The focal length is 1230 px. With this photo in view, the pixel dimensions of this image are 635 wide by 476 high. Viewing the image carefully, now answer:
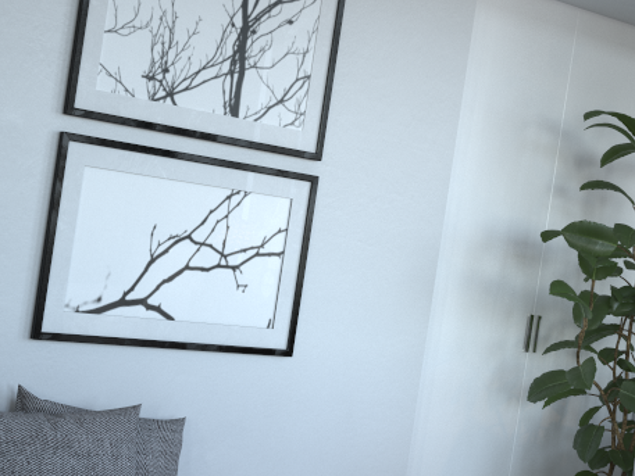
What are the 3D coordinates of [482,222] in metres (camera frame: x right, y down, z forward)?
(0.55, -0.05, 4.06)

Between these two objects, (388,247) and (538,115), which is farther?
(538,115)

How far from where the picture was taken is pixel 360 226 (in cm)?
364

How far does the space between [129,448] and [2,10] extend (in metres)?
1.10

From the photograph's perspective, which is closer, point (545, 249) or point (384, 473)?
point (384, 473)

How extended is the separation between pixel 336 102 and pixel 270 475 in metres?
1.09

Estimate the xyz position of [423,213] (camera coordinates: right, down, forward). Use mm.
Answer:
(323, -77, 3772)

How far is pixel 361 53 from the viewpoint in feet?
11.7

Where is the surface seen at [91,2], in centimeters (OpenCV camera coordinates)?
(-56, -59, 306)

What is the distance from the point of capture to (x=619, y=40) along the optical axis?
436 cm

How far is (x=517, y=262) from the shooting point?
4172 millimetres

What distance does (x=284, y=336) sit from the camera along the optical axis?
3494mm

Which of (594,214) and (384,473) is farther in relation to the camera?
(594,214)

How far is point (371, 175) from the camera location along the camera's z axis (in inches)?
143

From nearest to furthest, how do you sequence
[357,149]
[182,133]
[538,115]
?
[182,133], [357,149], [538,115]

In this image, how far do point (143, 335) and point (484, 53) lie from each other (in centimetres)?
152

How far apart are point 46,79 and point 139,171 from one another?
0.34 metres

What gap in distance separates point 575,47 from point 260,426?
175 centimetres

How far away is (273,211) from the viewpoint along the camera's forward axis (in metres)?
3.43

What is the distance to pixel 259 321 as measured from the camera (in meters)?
3.44

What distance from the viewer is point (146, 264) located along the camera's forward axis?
3218 millimetres

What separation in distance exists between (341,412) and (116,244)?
0.92 m

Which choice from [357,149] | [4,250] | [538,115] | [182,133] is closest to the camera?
[4,250]
